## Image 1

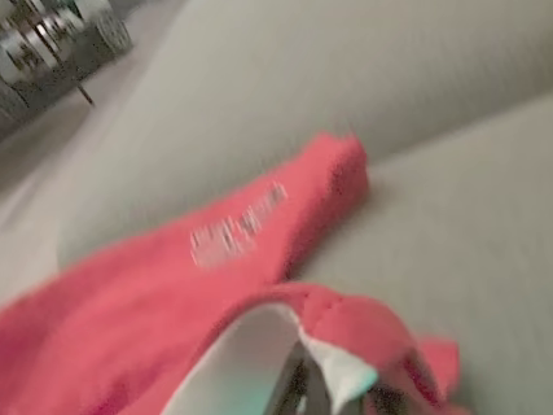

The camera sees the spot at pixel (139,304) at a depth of 29.2 cm.
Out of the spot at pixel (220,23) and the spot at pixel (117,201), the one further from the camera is the spot at pixel (220,23).
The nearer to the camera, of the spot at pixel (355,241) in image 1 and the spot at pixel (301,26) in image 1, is the spot at pixel (355,241) in image 1.
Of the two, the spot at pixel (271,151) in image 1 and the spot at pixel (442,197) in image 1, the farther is the spot at pixel (271,151) in image 1.
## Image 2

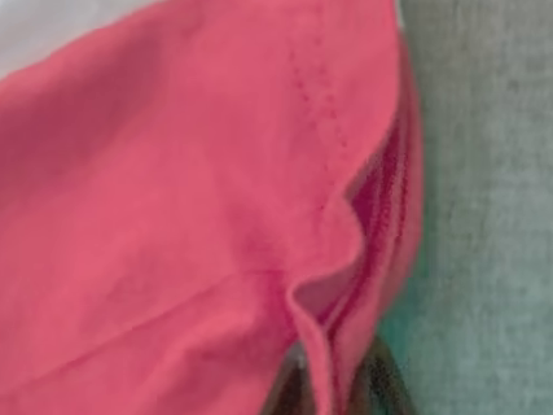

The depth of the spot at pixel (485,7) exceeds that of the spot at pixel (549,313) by 2.3 cm.
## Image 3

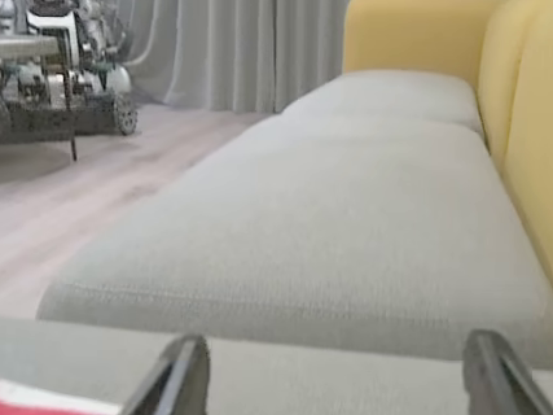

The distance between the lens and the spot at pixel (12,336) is 47.2 cm.
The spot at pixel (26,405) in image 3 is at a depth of 28.7 cm.
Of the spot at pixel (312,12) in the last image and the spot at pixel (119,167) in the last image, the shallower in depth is the spot at pixel (119,167) in the last image.
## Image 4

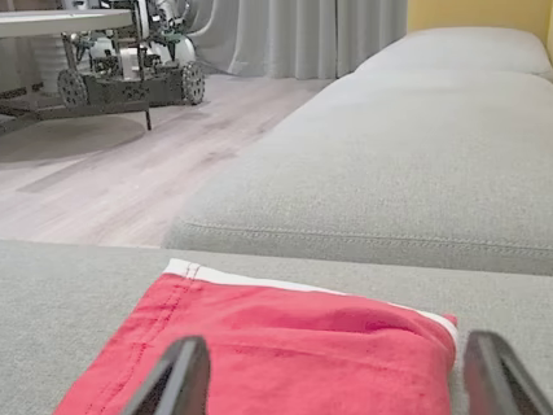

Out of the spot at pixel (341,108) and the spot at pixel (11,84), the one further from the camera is the spot at pixel (11,84).
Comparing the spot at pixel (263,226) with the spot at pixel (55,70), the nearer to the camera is the spot at pixel (263,226).
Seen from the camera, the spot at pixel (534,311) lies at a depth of 40.1 cm.
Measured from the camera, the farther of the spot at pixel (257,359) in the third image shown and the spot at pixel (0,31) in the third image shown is the spot at pixel (0,31) in the third image shown.
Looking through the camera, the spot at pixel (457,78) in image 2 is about 11.8 cm away.
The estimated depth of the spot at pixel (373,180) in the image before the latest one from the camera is 93.2 cm.
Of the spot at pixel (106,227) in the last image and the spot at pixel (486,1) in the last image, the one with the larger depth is the spot at pixel (486,1) in the last image.
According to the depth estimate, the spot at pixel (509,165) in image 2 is 10.9 cm from the camera.
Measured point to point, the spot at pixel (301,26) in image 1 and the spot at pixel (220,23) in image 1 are 20.6 cm apart.
